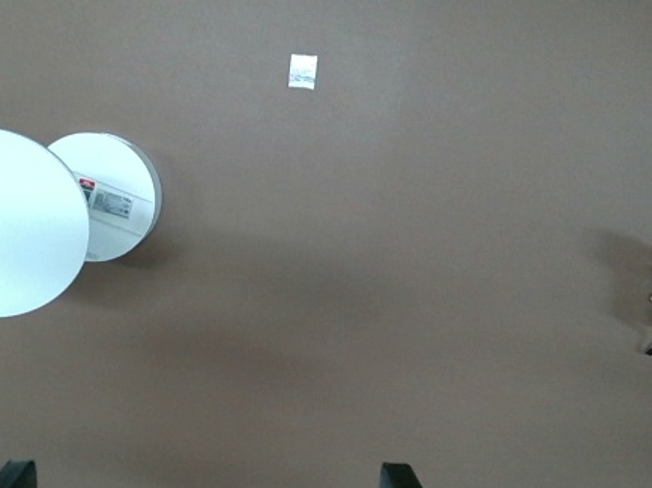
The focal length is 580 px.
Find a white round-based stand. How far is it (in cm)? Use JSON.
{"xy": [116, 174], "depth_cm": 52.3}
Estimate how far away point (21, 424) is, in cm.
60.3
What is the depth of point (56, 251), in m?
0.36
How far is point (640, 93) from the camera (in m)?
0.53
